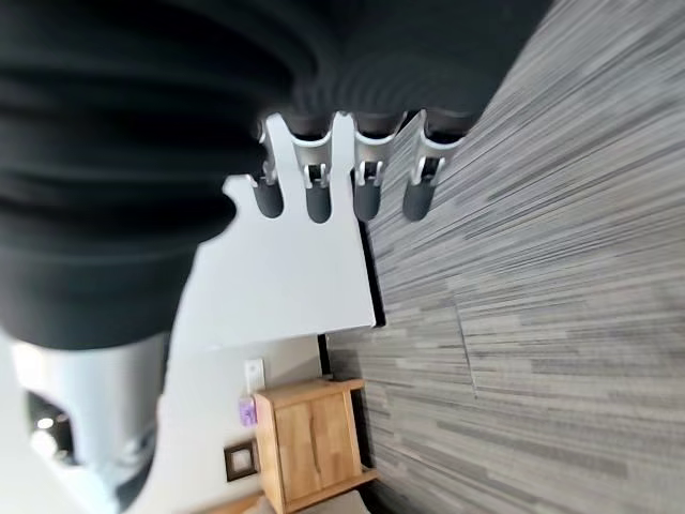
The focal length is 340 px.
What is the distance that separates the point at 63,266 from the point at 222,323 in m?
0.964

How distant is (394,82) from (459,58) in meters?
0.014

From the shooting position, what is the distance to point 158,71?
5.0 centimetres

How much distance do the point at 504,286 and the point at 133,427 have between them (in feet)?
2.596

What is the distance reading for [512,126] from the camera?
70.7cm

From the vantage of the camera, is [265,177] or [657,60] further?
[657,60]

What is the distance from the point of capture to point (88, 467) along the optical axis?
0.352 ft

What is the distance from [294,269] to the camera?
1.092 m

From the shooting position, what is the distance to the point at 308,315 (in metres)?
1.085

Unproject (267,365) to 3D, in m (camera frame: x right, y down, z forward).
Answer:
(-0.250, 0.392, 1.426)

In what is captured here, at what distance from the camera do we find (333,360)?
1495 millimetres

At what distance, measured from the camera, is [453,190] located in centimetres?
85.9

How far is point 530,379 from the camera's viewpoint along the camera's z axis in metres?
0.715

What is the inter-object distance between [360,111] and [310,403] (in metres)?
1.224

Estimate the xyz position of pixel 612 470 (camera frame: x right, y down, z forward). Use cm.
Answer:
(50.3, 34.7, 58.7)

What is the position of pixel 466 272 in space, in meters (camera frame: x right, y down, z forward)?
(0.349, -0.001, 0.844)

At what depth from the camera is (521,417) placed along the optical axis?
73.9 cm

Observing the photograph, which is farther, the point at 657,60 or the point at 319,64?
the point at 657,60

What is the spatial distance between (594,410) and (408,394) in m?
0.526

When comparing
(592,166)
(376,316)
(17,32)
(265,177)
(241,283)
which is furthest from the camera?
(376,316)

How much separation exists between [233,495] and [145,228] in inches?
59.62

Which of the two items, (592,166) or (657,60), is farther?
(592,166)

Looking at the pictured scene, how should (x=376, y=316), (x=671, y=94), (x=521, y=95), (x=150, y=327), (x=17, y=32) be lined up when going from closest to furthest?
1. (x=17, y=32)
2. (x=150, y=327)
3. (x=671, y=94)
4. (x=521, y=95)
5. (x=376, y=316)
